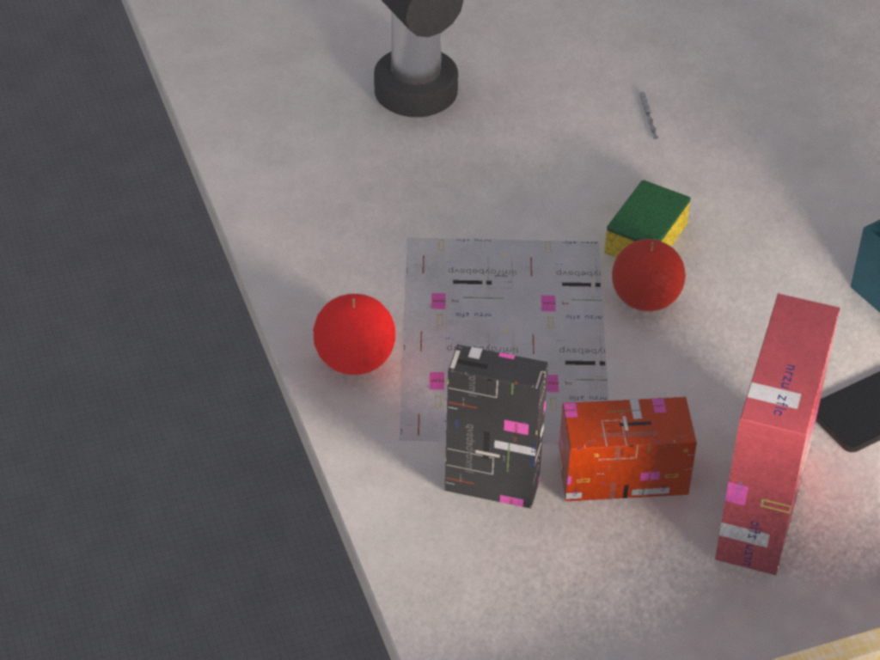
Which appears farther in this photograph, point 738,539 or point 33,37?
point 33,37

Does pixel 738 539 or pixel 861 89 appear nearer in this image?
pixel 738 539

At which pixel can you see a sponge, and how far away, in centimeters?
(648, 217), 218.5 centimeters

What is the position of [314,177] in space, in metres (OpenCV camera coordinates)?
(-0.141, -0.172, 2.285)

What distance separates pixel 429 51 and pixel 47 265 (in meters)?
1.028

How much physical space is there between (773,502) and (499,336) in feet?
1.310

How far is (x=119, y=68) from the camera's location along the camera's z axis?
3.480 meters

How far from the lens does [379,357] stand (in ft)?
6.672

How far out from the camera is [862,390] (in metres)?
2.054

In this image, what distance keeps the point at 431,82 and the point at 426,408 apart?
0.483 metres

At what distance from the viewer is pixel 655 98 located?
2.395 metres

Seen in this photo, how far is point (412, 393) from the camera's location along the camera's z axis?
6.733 feet

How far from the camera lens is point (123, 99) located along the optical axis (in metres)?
3.421

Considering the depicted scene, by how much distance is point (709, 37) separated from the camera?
8.138 feet

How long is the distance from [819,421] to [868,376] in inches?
3.28

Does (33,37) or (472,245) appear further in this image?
(33,37)

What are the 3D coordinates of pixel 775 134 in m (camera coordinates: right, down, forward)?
(0.389, -0.227, 2.351)

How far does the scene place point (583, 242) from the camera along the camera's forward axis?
7.266 ft
